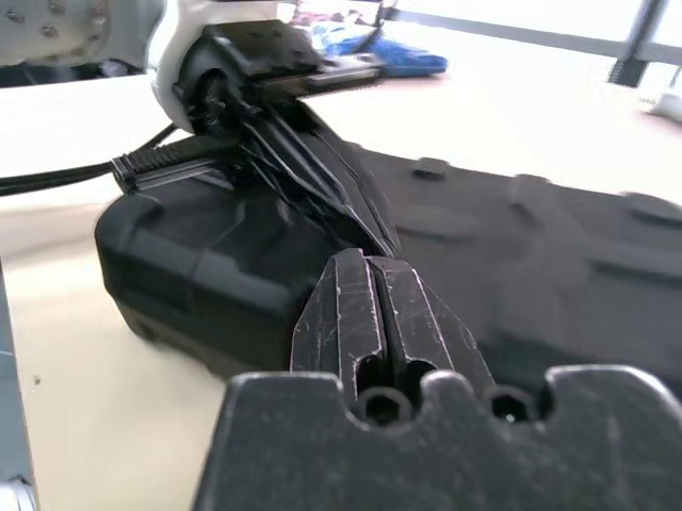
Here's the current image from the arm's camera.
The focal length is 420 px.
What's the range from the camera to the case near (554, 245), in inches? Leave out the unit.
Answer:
8.1
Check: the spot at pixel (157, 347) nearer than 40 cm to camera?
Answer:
Yes.
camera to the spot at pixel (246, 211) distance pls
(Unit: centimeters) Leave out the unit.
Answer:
16.9
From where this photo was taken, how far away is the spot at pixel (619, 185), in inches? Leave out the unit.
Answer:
13.7
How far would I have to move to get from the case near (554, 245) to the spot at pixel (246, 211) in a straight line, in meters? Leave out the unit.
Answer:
0.148
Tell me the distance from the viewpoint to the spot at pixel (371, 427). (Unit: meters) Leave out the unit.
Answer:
0.045
